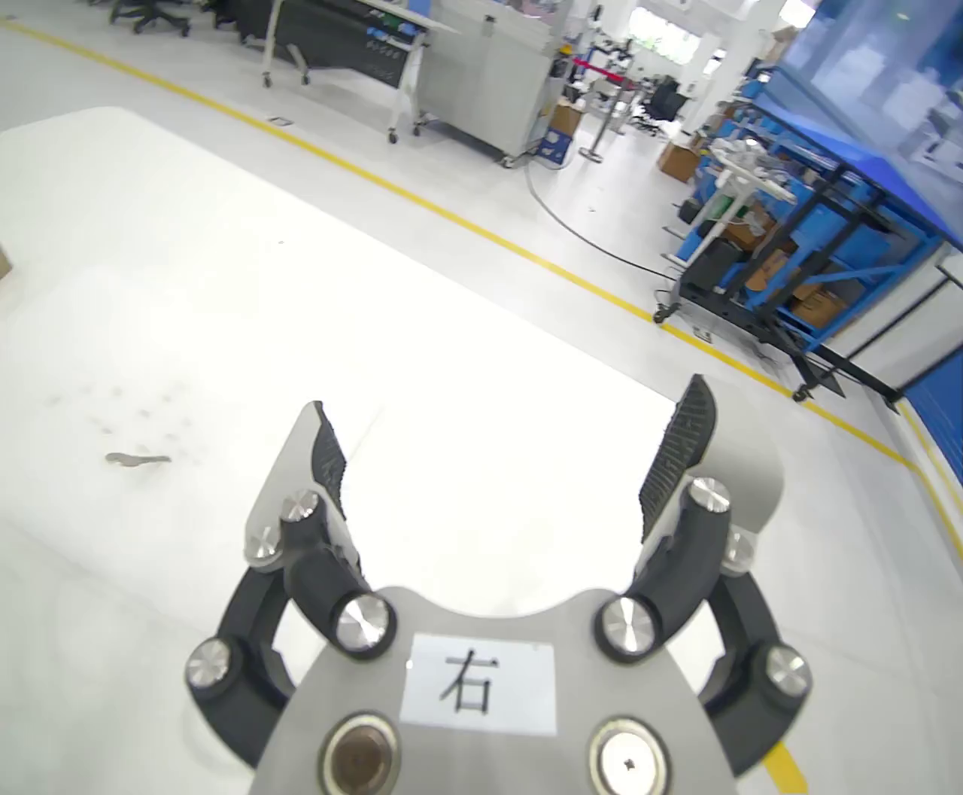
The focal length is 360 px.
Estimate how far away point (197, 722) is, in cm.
16.8
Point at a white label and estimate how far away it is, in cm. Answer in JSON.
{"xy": [460, 683], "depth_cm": 4.8}
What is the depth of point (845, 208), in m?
1.508
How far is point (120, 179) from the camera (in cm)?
40.8
